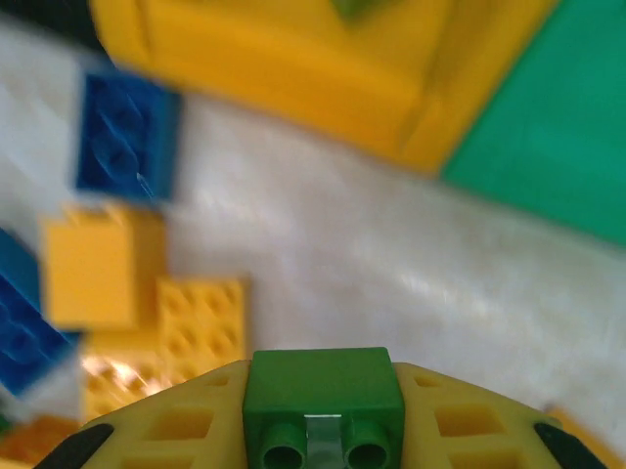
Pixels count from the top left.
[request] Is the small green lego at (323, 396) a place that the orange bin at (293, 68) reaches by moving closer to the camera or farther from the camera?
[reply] Closer.
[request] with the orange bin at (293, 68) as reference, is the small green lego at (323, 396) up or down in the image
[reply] Down.
